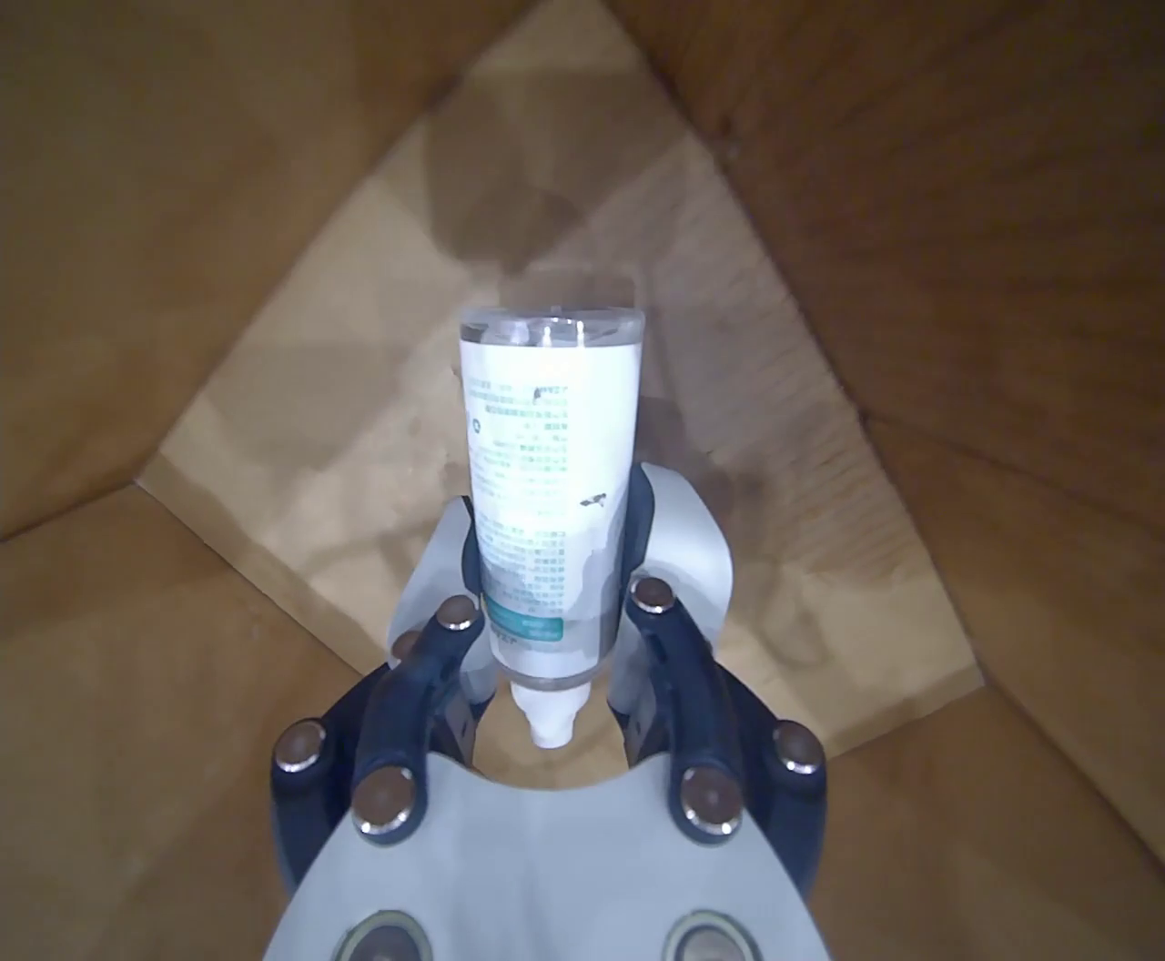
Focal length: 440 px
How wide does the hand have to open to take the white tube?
~3.4 cm

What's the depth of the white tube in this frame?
~8.9 cm

